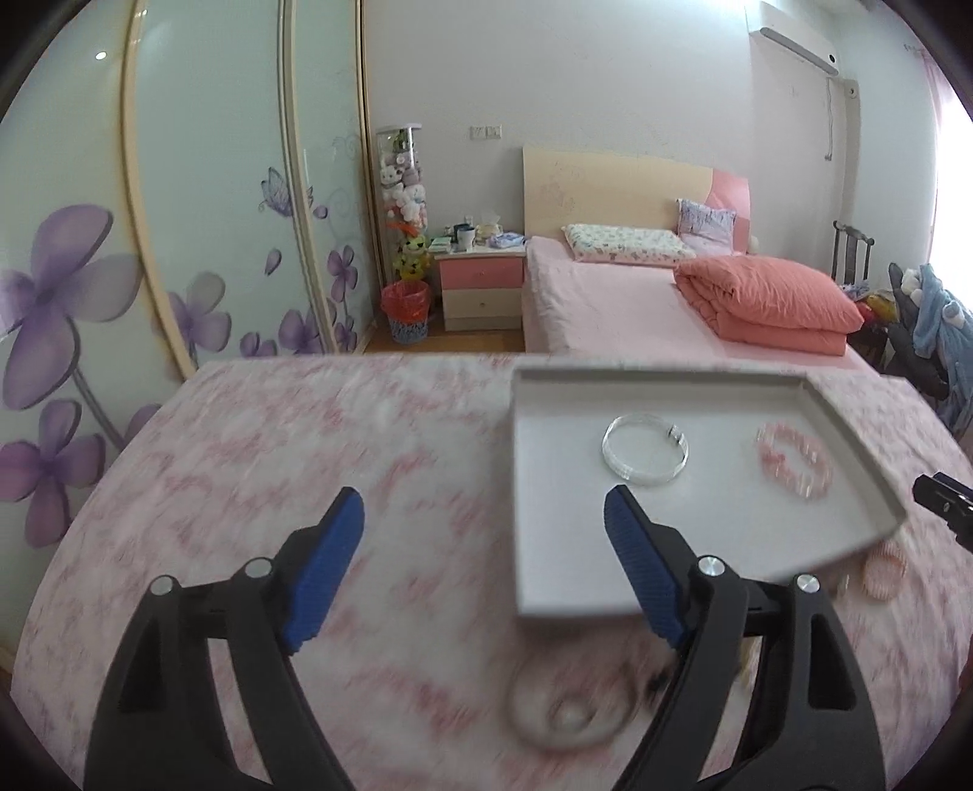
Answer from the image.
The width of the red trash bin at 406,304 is 234 mm.
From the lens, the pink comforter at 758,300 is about 946 mm away.
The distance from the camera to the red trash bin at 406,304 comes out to 1880 mm.
